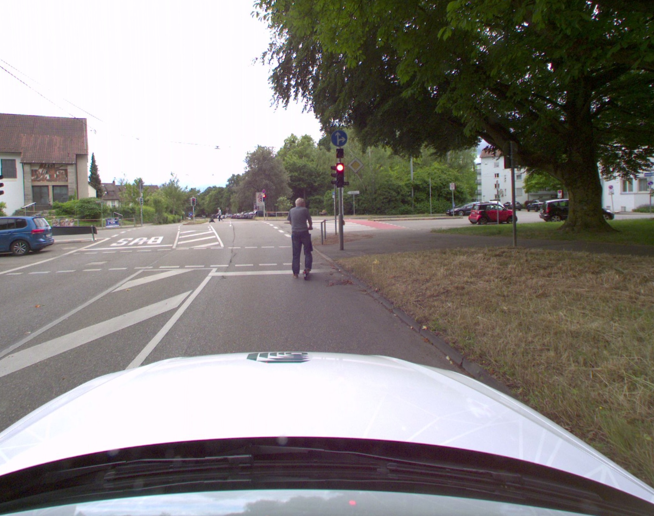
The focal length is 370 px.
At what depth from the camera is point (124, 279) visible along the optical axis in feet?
26.9

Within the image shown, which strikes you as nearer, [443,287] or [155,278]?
[443,287]

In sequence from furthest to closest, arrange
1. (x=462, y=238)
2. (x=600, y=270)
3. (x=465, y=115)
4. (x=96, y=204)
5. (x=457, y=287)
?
(x=96, y=204)
(x=462, y=238)
(x=465, y=115)
(x=600, y=270)
(x=457, y=287)

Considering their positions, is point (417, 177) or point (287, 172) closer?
point (417, 177)

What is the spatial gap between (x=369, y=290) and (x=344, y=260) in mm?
3093

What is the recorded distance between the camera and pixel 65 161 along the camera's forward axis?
38.5 m

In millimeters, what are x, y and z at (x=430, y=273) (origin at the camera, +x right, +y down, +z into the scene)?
(1796, 238, 7193)

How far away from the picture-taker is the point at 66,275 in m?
8.79

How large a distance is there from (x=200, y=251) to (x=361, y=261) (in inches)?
280

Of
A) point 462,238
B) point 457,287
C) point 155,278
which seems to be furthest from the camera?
point 462,238

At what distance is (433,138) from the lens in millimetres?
17098

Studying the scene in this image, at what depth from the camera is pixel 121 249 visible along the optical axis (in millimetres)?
14798

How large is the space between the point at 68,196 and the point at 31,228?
31.8m

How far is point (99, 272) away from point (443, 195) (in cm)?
4328

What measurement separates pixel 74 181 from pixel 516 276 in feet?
162

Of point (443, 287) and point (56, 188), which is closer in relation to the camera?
point (443, 287)

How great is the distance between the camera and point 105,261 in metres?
11.4

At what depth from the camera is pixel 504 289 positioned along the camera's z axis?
551cm

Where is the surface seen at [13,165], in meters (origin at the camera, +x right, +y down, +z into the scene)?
(-44.33, -12.61, 45.46)

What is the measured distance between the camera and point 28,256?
13258 mm

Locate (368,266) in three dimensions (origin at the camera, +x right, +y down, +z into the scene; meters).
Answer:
(0.84, 0.15, 8.43)

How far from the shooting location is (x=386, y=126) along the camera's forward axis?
13545 mm

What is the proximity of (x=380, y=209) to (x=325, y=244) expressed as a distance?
2992 centimetres
